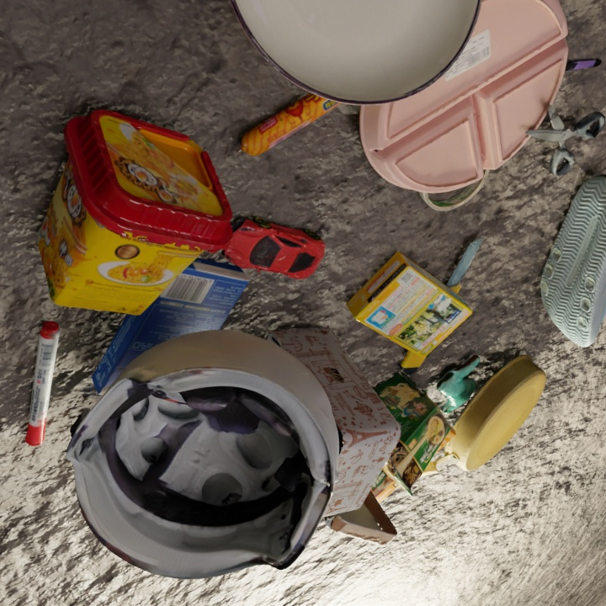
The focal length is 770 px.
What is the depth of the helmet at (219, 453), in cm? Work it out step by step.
Edge pixels: (66, 450), (339, 450)
True size across the view: about 25.2 cm
Apparent size = 339 - 66 = 273 px
Distance from the camera = focal length * true size / apparent size = 770 * 25.2 / 273 = 71.1 cm
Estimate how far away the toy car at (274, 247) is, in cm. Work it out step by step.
Edge pixels: (230, 238), (320, 261)
True size across the view: about 8.8 cm
Apparent size = sqrt((320 - 230)^2 + (261 - 238)^2) = 93 px
Distance from the camera = focal length * true size / apparent size = 770 * 8.8 / 93 = 72.9 cm
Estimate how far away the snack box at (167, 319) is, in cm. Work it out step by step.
Edge pixels: (93, 386), (241, 269)
True size across the view: about 17.8 cm
Apparent size = sqrt((241 - 93)^2 + (386 - 269)^2) = 189 px
Distance from the camera = focal length * true size / apparent size = 770 * 17.8 / 189 = 72.5 cm
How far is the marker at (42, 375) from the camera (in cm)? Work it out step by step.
Edge pixels: (51, 321), (34, 445)
True size across the view: about 11.4 cm
Apparent size = sqrt((51 - 34)^2 + (445 - 321)^2) = 125 px
Distance from the camera = focal length * true size / apparent size = 770 * 11.4 / 125 = 70.2 cm
